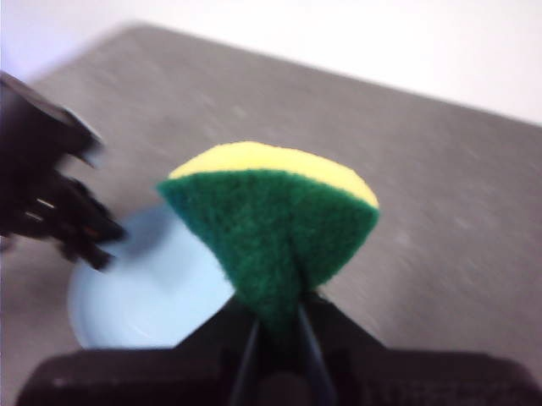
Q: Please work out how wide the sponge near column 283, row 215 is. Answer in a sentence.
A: My estimate is 49 mm.
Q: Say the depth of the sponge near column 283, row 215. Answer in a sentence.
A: Its depth is about 95 mm.
